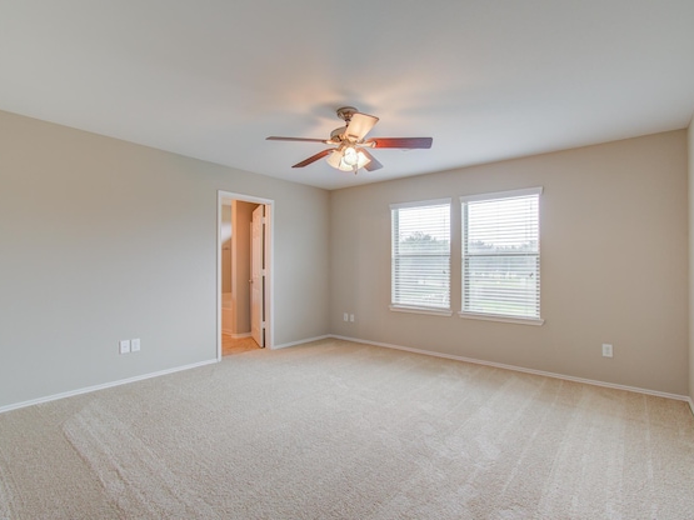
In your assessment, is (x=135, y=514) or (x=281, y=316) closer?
(x=135, y=514)

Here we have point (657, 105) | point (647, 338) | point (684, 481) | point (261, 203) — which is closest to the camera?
point (684, 481)

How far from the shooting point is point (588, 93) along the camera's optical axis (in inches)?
107

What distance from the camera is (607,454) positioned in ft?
7.94

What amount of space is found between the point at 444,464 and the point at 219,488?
1.37 meters

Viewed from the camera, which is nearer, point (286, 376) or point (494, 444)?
point (494, 444)

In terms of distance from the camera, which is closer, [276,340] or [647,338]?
[647,338]

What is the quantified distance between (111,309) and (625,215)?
17.4ft

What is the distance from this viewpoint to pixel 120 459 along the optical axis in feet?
7.55

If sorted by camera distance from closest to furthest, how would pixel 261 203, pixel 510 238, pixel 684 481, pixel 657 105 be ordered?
1. pixel 684 481
2. pixel 657 105
3. pixel 510 238
4. pixel 261 203

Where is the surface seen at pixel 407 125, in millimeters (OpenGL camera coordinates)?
(552, 1239, -3318)

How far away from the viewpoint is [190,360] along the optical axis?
4.33m

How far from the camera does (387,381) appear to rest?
385 centimetres

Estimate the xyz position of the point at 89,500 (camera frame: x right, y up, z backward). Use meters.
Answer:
(-1.38, -1.29, -1.90)

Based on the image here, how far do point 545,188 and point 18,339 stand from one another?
5.44 metres

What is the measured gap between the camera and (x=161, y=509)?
6.04ft

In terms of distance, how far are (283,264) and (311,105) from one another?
2.96m

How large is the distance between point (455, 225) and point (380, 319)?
1.82 metres

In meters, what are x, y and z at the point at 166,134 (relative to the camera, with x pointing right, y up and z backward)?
(-1.81, 1.26, -3.57)

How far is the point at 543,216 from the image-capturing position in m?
4.13

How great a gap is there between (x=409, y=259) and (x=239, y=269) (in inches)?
117

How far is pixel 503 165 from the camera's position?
441 centimetres

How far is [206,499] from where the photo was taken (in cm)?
193
